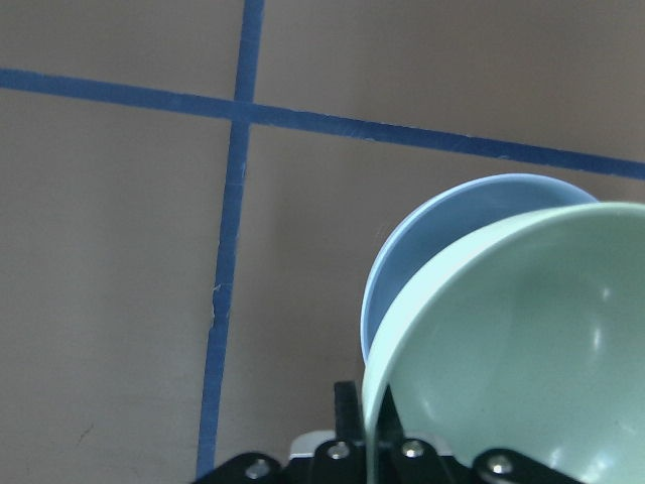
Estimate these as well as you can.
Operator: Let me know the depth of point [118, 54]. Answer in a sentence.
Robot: Point [118, 54] sits about 238 mm away.
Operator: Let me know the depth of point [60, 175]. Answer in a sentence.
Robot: Point [60, 175] sits about 245 mm away.
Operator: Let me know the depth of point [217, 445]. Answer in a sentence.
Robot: Point [217, 445] sits about 280 mm away.
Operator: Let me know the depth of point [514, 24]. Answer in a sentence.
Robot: Point [514, 24] sits about 253 mm away.
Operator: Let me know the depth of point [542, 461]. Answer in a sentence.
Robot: Point [542, 461] sits about 181 mm away.
